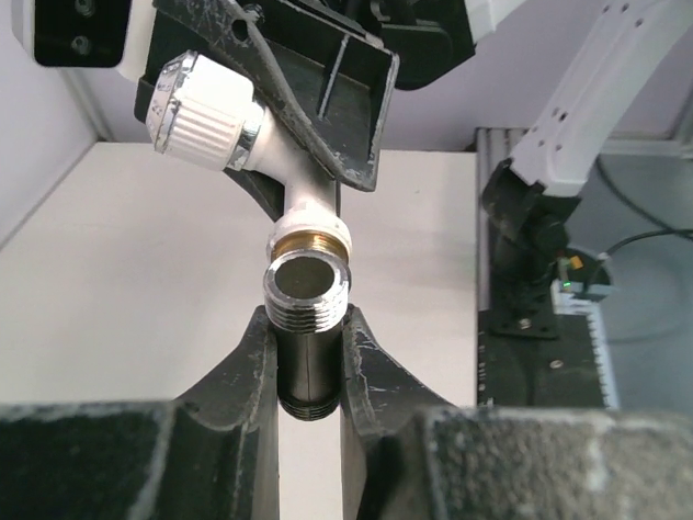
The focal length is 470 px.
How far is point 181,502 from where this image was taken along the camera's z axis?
3.0 centimetres

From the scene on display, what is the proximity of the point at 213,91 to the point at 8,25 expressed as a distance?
0.81 meters

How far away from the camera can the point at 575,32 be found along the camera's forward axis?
0.67 m

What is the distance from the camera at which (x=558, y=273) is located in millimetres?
574

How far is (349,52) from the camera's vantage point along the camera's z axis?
191mm

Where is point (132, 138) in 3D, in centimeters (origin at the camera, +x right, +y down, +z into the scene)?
(-43.2, -24.4, 92.3)

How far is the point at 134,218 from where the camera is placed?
2.308 ft

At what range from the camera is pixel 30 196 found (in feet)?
2.53

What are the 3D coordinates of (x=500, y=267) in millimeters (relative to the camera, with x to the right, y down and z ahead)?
(180, 8, 563)

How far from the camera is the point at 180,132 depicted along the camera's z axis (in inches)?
5.91

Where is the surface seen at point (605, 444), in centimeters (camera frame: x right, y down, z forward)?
(1.8, 1.3, 3.4)

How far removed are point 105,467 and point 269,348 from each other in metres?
0.08

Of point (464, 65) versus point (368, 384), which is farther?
point (464, 65)

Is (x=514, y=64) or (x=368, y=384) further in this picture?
(x=514, y=64)

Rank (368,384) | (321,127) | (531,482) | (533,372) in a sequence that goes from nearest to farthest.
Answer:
(531,482), (368,384), (321,127), (533,372)

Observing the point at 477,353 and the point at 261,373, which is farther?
the point at 477,353

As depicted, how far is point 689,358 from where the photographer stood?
498 mm

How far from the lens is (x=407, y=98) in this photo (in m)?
0.78

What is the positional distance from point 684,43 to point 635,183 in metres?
0.19

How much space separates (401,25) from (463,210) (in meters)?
0.43

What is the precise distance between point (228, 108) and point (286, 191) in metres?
0.04

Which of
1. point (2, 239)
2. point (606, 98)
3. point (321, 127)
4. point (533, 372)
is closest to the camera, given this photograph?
point (321, 127)

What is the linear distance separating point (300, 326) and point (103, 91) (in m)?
0.94
